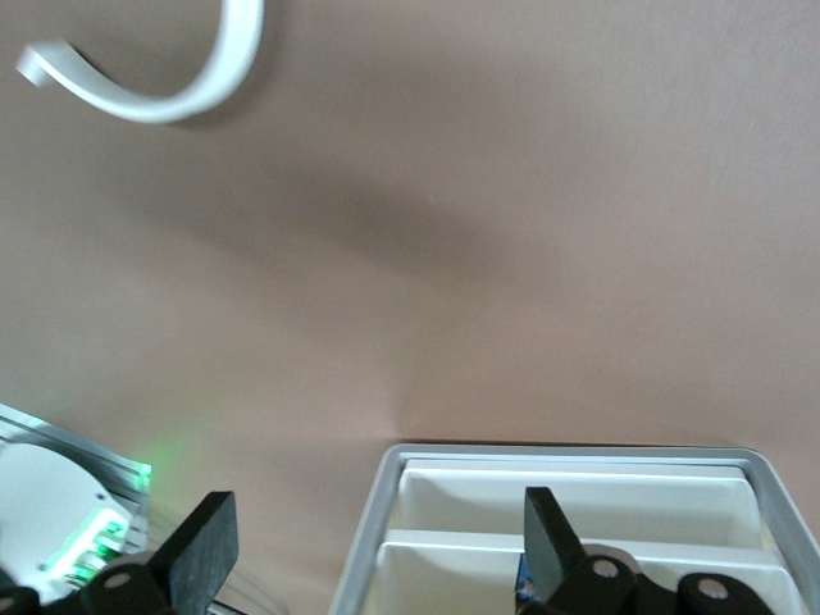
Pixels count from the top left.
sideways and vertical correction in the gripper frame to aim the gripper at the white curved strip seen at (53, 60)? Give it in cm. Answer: left: 21.1 cm; up: 20.4 cm
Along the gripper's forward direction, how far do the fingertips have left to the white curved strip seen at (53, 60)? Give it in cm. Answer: 15.5 cm
